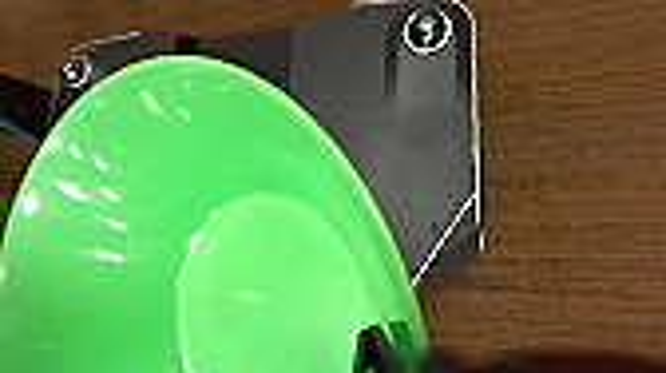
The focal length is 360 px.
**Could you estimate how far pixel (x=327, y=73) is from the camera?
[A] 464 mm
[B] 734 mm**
A

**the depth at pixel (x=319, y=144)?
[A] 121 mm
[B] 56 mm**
A

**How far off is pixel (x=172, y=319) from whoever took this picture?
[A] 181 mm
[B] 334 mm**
A

